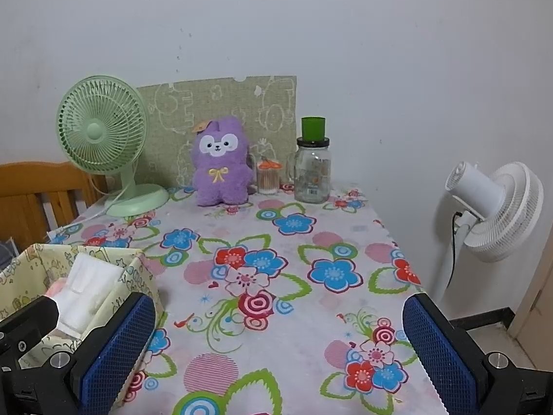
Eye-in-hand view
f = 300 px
[request] To bring the white floor fan at pixel (503, 202) to the green desk fan at pixel (100, 119), is the motion to the right or to the left in the image?
[reply] left
[request] Horizontal direction for moving the green desk fan at pixel (100, 119) to the purple plush toy? (left/right)
[reply] right
[request] Looking at this image, is the purple plush toy too wide for a gripper whose fingers open to 20 cm? Write 1 for yes and 0 for no.
[reply] 0
[request] The white floor fan at pixel (503, 202) is the goal: which vertical direction on screen gets the green desk fan at pixel (100, 119) there?
[reply] down
